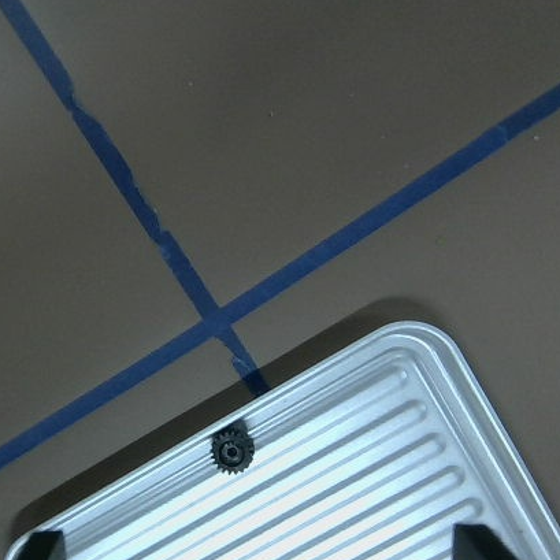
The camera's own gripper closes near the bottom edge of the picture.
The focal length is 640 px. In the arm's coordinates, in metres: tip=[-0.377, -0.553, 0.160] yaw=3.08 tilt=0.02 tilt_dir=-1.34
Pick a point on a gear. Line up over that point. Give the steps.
Gear: at (230, 444)
Spot straight below the gripper: (234, 397)
Error right in the image ≈ -0.003 m
Error up in the image ≈ -0.022 m
Image right, in the arm's axes = (cos(yaw), sin(yaw)) = (cos(3.08), sin(3.08)) = (-0.998, 0.062)
Image up, in the arm's axes = (-sin(yaw), cos(yaw)) = (-0.062, -0.998)
Move = error right × image right + error up × image up = -0.003 × (-0.998, 0.062) + (-0.022) × (-0.062, -0.998) = (0.004, 0.022) m
New position = tip + move = (-0.377, -0.553) + (0.004, 0.022) = (-0.373, -0.531) m
Length of the move = √(0.004² + 0.022²) = 0.022 m
Already lined up (within 0.02 m)? 0.022 ≥ 0.02, so no
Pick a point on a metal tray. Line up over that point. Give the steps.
Metal tray: at (384, 444)
Spot straight below the gripper: (234, 397)
Error right in the image ≈ 0.075 m
Error up in the image ≈ -0.025 m
Image right, in the arm's axes = (cos(yaw), sin(yaw)) = (cos(3.08), sin(3.08)) = (-0.998, 0.062)
Image up, in the arm's axes = (-sin(yaw), cos(yaw)) = (-0.062, -0.998)
Move = error right × image right + error up × image up = 0.075 × (-0.998, 0.062) + (-0.025) × (-0.062, -0.998) = (-0.073, 0.030) m
New position = tip + move = (-0.377, -0.553) + (-0.073, 0.030) = (-0.450, -0.523) m
Length of the move = √((-0.073)² + 0.030²) = 0.079 m
Already lined up (within 0.02 m)? 0.079 ≥ 0.02, so no
